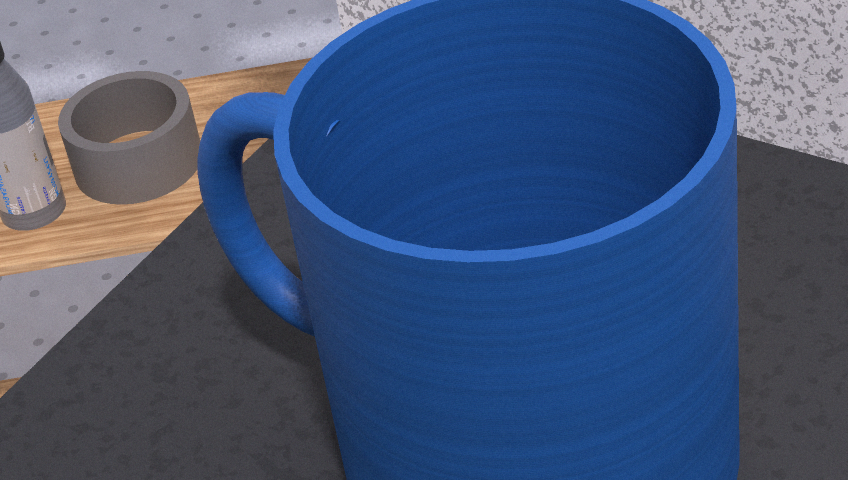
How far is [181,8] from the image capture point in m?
1.99

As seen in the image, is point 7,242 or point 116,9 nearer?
point 7,242

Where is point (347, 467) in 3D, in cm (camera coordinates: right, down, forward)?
(-1.7, 4.9, 38.7)

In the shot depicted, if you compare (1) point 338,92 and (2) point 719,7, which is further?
(2) point 719,7

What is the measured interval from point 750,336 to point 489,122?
0.284 feet

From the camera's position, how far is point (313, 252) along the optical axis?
1.104 feet

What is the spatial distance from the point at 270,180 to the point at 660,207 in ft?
0.66

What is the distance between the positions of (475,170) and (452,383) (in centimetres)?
8.4

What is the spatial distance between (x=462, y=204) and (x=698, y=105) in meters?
0.07

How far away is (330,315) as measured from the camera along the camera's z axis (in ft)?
1.13

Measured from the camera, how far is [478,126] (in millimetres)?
398

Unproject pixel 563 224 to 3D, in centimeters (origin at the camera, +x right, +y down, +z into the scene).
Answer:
(3.2, -0.4, 41.6)

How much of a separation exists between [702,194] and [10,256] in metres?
0.97

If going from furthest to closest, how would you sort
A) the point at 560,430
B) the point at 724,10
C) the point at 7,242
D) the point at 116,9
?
the point at 116,9
the point at 7,242
the point at 724,10
the point at 560,430

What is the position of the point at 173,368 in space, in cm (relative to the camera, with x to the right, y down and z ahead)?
(-6.2, 3.2, 44.5)

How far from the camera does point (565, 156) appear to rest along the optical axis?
40.2cm

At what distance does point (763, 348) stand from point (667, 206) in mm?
120

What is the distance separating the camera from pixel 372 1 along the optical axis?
1.756ft

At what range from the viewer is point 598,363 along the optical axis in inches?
12.99

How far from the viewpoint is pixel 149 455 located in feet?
1.39

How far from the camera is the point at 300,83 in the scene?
0.36 metres

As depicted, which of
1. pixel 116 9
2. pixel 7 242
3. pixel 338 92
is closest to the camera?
pixel 338 92
